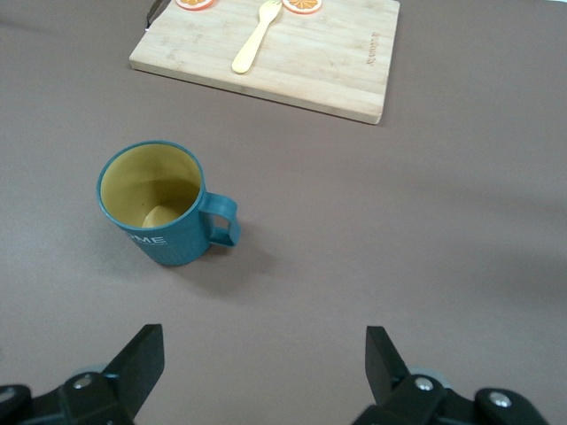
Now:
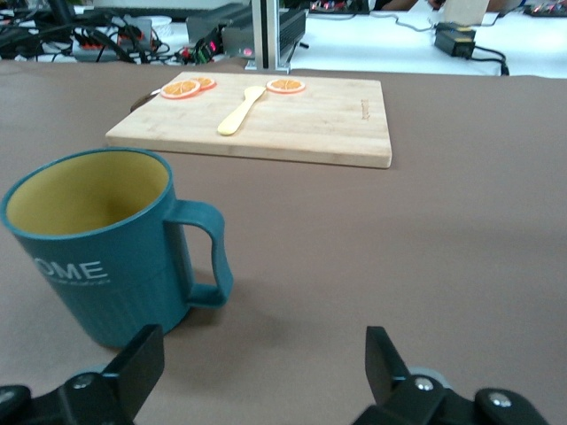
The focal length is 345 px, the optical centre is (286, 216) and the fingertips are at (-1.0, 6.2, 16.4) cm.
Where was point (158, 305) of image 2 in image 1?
[192, 248]
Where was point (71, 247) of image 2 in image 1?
[147, 232]
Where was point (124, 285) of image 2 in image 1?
[174, 244]
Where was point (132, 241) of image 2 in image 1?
[181, 226]
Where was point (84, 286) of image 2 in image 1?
[152, 244]
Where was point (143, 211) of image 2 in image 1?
[187, 211]
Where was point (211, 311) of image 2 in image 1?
[225, 247]
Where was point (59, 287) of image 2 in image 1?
[137, 243]
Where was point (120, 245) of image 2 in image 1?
[174, 229]
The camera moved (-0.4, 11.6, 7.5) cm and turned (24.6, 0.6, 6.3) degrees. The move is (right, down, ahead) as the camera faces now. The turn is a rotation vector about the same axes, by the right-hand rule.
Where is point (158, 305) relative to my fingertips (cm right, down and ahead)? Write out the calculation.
Match in image 1: (192, 248)
Lens distortion: small
Without the rotation = (192, 248) rotated by (-24.6, -0.6, -6.3) degrees = (187, 427)
Parallax in y = 427 - 305 = 122 px
Pixels from centre = 427 - 216 = 211 px
Depth = (focal length · move down - pixels from centre · move ahead) / parallax = (345 · 11.6 - 211 · 7.5) / 122 = (4002 - 1582.5) / 122 = 2419.5 / 122 = 19.8 cm
Right of the camera = (x - centre x) · depth / focal length = (158 - 286) · 19.8 / 345 = -7.3 cm
Down from the camera = (y - centre y) · depth / focal length = (305 - 216) · 19.8 / 345 = 5.1 cm
Offset = (right, down, depth) - fingertips = (-7.3, 5.1, 19.8) - (-1.0, 6.2, 16.4) = (-6.3, -1.1, 3.4) cm
Between the fingers? no
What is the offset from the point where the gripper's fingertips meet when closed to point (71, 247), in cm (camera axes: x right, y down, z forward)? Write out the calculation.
Match in image 1: (147, 232)
Lens distortion: small
Without the rotation = (147, 232) rotated by (-24.6, -0.6, -6.3) degrees = (136, 413)
Parallax in y = 413 - 247 = 166 px
Pixels from centre = 413 - 216 = 197 px
Depth = (focal length · move down - pixels from centre · move ahead) / parallax = (345 · 11.6 - 197 · 7.5) / 166 = (4002 - 1477.5) / 166 = 2524.5 / 166 = 15.2 cm
Right of the camera = (x - centre x) · depth / focal length = (71 - 286) · 15.2 / 345 = -9.5 cm
Down from the camera = (y - centre y) · depth / focal length = (247 - 216) · 15.2 / 345 = 1.4 cm
Offset = (right, down, depth) - fingertips = (-9.5, 1.4, 15.2) - (-1.0, 6.2, 16.4) = (-8.5, -4.8, -1.2) cm
Between the fingers? no
